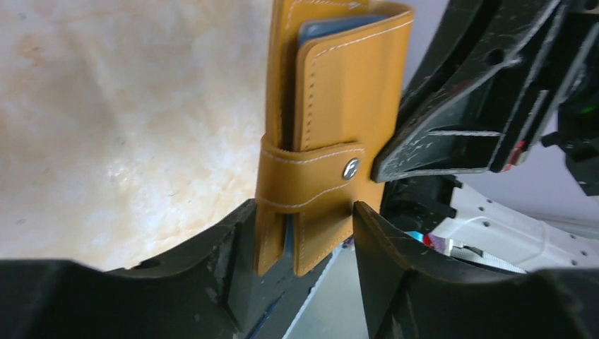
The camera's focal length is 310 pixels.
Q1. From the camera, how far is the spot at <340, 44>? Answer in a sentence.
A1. From the viewpoint of this photo, the spot at <340, 44> is 9.6 centimeters away.

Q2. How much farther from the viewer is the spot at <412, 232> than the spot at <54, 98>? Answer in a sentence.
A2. From the viewpoint, the spot at <412, 232> is farther than the spot at <54, 98> by approximately 22.8 centimeters.

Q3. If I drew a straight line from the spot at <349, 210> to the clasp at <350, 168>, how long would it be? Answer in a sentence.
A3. A string stretched from the spot at <349, 210> to the clasp at <350, 168> would measure 2.9 centimeters.

